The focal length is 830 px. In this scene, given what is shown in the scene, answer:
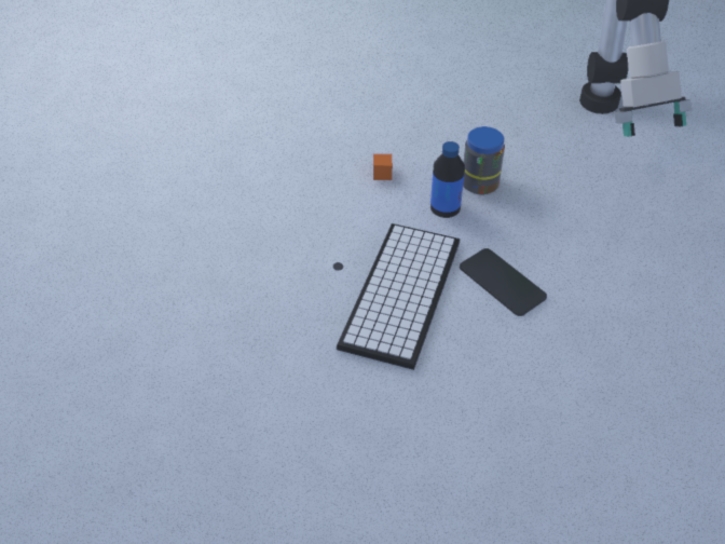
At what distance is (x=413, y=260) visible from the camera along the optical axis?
144.9cm

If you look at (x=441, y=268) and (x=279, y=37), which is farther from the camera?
(x=279, y=37)

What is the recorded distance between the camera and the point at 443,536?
1113 mm

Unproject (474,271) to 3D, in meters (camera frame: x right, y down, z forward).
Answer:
(0.195, -0.001, 1.439)

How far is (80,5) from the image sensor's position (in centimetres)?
207.9

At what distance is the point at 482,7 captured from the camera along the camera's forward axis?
2.079 meters

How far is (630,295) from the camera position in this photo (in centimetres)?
141.0

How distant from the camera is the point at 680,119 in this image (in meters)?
1.430

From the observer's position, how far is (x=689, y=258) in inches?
57.85

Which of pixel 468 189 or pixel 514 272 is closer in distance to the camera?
pixel 514 272

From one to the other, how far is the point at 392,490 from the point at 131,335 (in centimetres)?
50.4

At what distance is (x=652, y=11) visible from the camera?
4.494ft

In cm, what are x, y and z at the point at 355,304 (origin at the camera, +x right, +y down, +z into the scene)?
(-1.1, 5.5, 138.0)

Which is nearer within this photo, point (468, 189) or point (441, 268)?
point (441, 268)

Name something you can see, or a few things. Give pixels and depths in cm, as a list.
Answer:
- phone (503,282): 142.1 cm
- keyboard (399,297): 138.6 cm
- jar (483,160): 152.1 cm
- cube (382,166): 159.4 cm

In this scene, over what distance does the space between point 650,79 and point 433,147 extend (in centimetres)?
45.8

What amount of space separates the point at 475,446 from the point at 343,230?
19.63 inches

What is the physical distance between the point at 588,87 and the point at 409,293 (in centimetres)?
70.6
